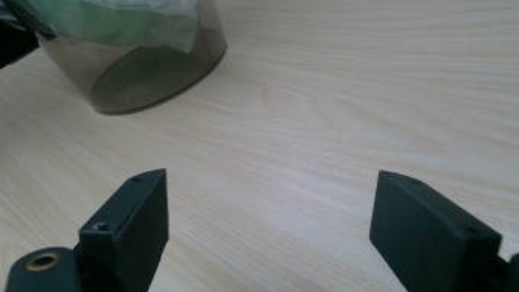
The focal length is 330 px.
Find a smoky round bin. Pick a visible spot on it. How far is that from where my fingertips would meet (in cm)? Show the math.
Where the fingertips would meet: at (263, 186), depth ≈ 11.2 cm
Smoky round bin: at (133, 55), depth ≈ 24.1 cm
Forward = object depth - fingertip depth = 24.1 - 11.2 = 12.9 cm
Right of the fingertips ≈ -8.5 cm
Down from the fingertips ≈ -8.7 cm
Total distance = √(forward² + right² + down²) = √(12.9² + (-8.5)² + (-8.7)²) = 17.7 cm
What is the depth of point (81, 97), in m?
0.330
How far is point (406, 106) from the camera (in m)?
0.181
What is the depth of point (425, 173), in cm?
14.8
